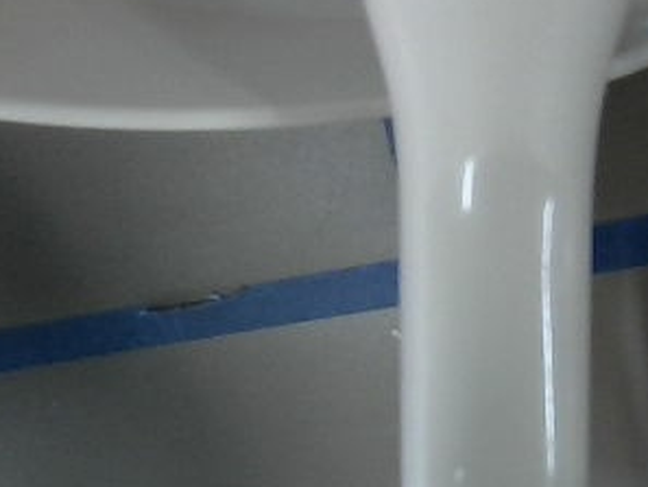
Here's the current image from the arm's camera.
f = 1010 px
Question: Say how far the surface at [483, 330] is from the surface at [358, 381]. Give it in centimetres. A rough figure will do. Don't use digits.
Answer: Nine centimetres

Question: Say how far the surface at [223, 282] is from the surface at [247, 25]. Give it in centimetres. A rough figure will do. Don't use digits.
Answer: Five centimetres

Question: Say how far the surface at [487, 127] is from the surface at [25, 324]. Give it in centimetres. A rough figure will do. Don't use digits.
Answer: Fourteen centimetres

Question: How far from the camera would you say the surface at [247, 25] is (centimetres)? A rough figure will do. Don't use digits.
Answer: Eighteen centimetres

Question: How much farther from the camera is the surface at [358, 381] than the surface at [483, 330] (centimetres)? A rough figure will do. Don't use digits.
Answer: Nine centimetres

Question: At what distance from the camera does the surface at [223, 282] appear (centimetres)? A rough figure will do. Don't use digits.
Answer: Twenty-one centimetres

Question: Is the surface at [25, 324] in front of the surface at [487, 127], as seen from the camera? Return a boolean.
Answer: False

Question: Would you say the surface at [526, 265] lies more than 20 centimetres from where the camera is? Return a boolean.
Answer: False

